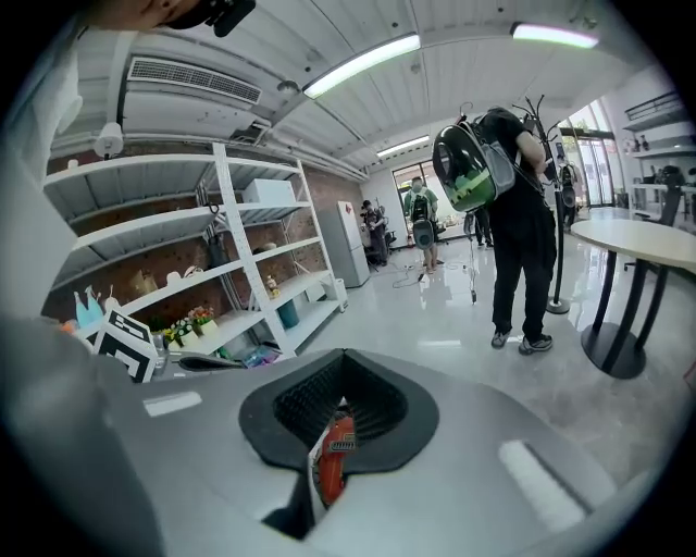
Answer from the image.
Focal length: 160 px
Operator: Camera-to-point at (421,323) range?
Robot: Around 1.43 m.
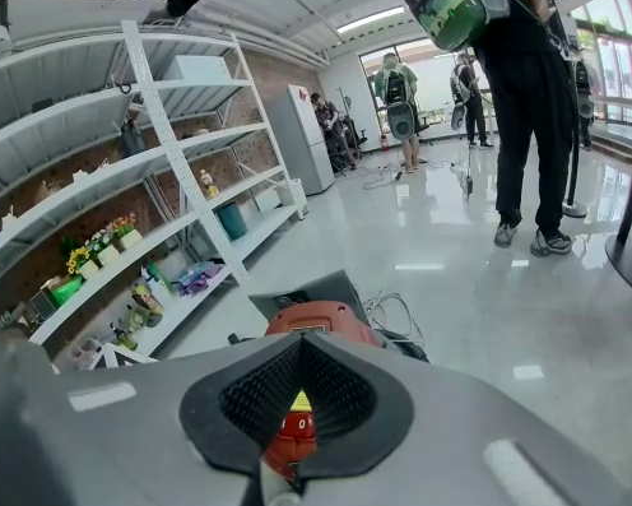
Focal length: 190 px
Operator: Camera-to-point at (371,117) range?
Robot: Around 4.06 m.
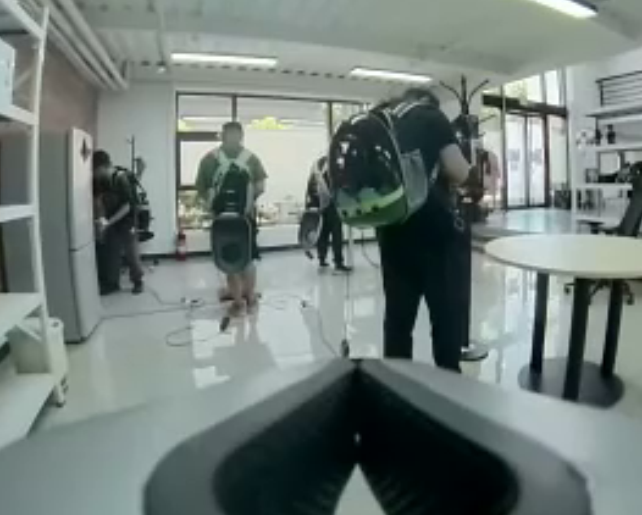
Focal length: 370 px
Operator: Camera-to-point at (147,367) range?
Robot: Around 2.21 m.
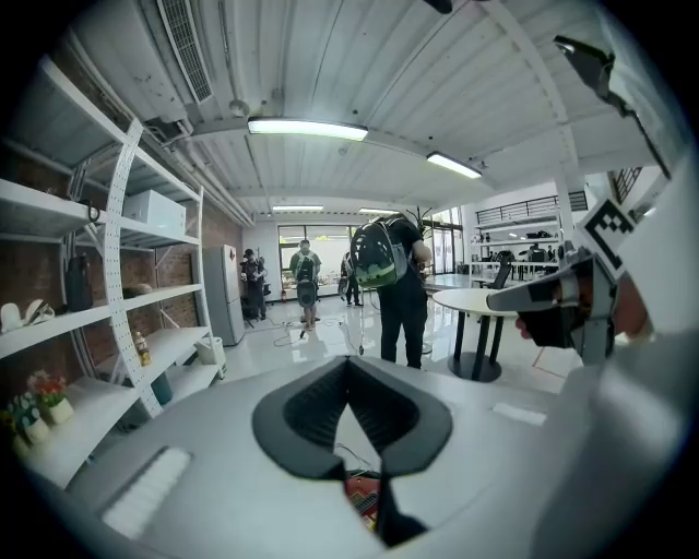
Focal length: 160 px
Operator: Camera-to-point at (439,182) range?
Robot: Around 3.16 m.
